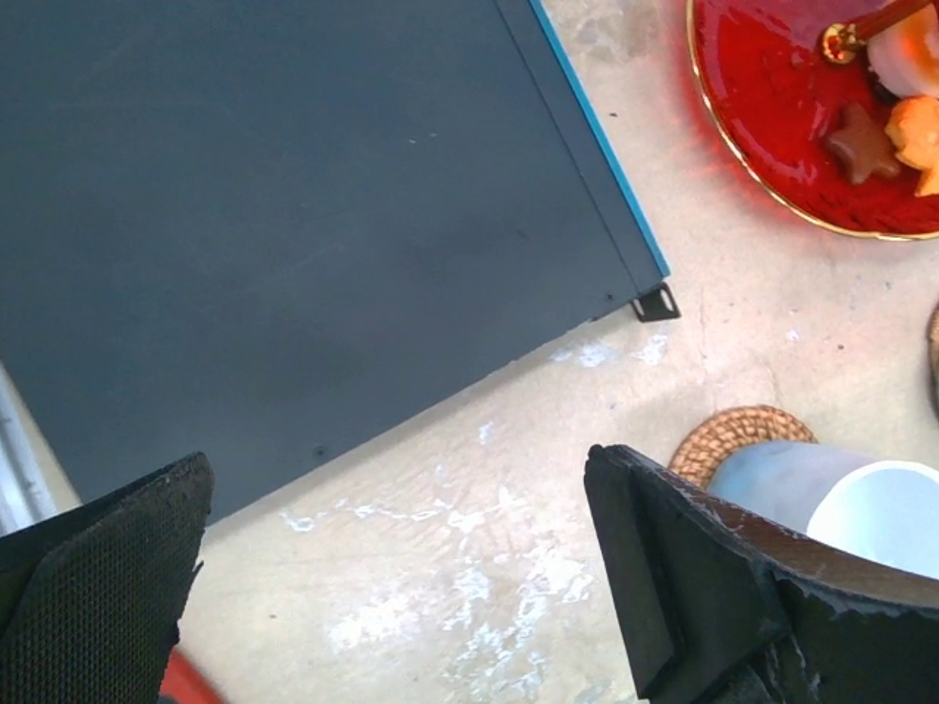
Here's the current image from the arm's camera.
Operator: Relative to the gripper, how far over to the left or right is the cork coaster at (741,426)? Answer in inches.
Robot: Probably 7.0 inches right.
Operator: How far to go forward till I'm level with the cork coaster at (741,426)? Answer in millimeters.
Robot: It's 131 millimeters.
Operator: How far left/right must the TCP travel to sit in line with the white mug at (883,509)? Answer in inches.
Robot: I'd say 8.8 inches right.
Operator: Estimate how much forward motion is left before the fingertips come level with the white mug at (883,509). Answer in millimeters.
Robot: Still 68 millimeters.
